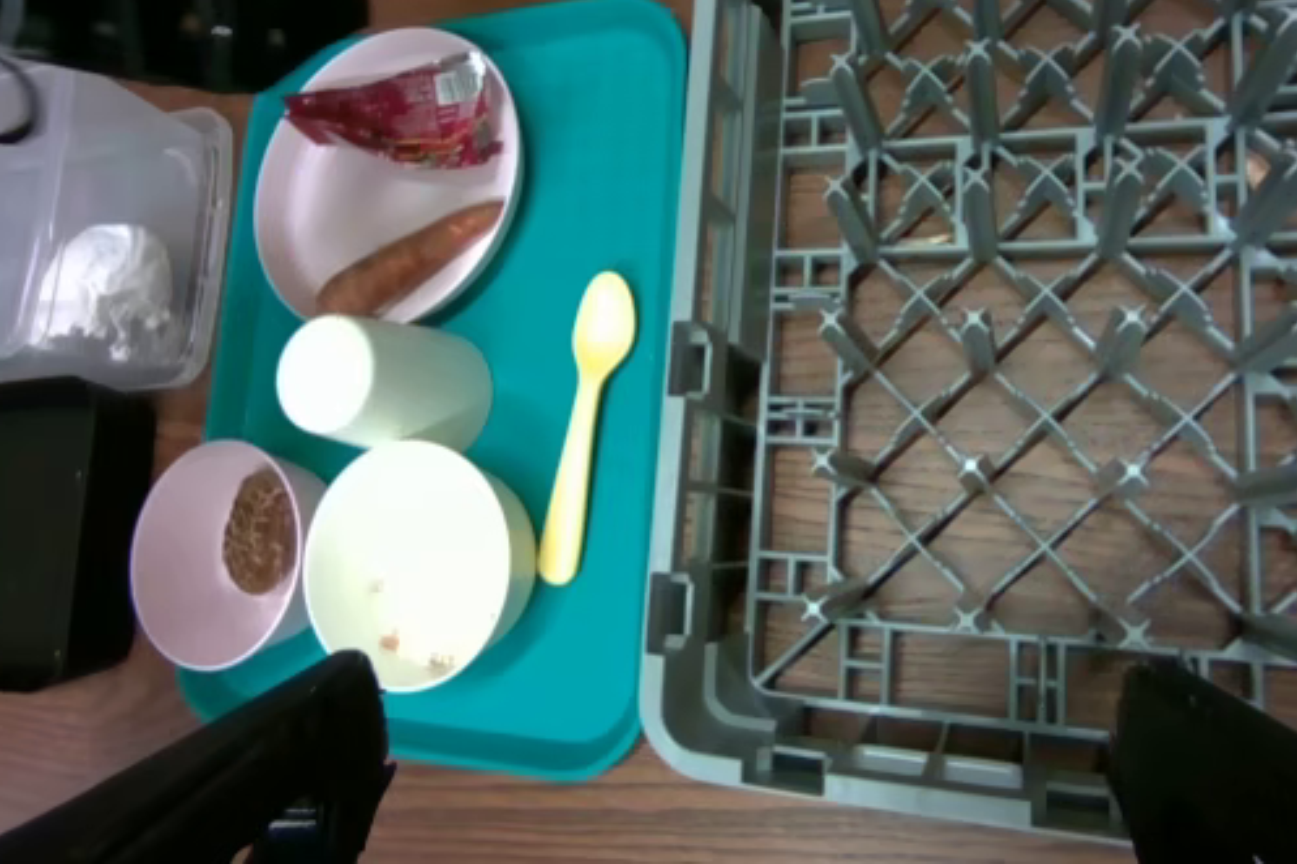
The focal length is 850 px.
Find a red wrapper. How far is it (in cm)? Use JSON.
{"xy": [416, 118], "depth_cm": 46.8}
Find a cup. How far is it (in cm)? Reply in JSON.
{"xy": [384, 382], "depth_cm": 39.1}
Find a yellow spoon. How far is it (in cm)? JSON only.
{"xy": [606, 324], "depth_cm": 43.6}
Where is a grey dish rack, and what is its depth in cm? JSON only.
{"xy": [1220, 118], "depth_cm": 35.8}
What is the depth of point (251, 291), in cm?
52.8
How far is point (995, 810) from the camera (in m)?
0.27
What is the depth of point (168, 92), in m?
0.59
